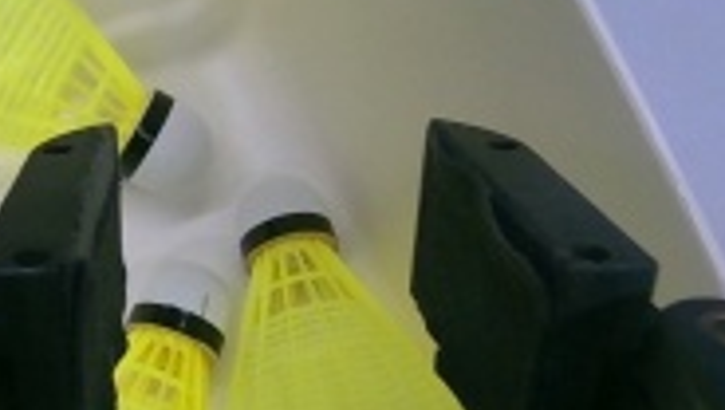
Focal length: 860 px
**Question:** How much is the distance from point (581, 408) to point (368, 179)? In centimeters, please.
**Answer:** Approx. 16.6 cm.

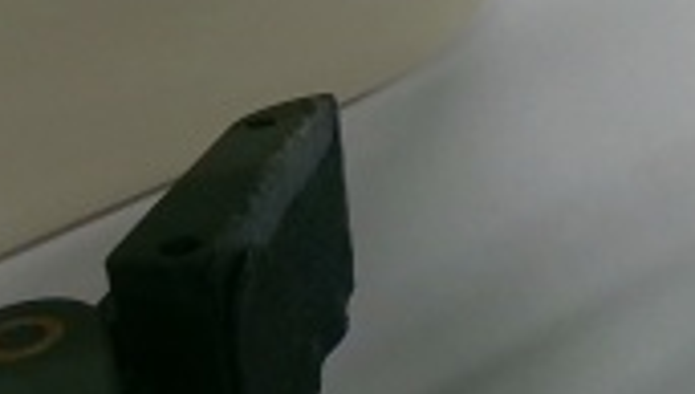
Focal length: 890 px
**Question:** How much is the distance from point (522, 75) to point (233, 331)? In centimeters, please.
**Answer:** Approx. 9.2 cm.

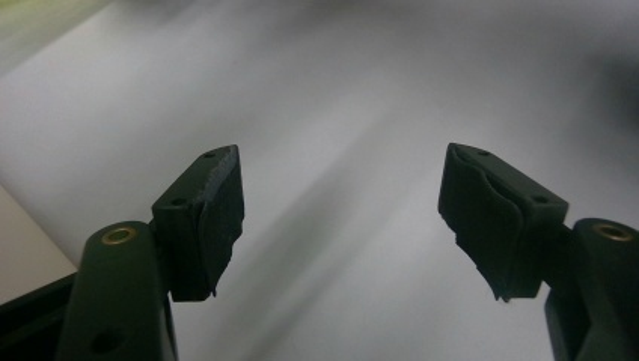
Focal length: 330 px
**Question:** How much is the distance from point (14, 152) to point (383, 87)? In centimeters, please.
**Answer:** Approx. 17.4 cm.

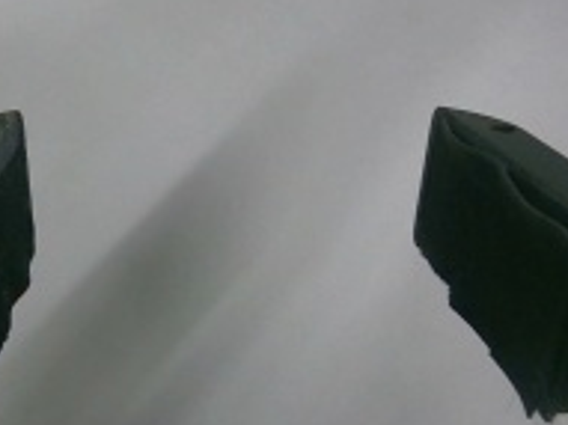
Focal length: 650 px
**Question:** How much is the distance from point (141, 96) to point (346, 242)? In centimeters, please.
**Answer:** Approx. 5.9 cm.

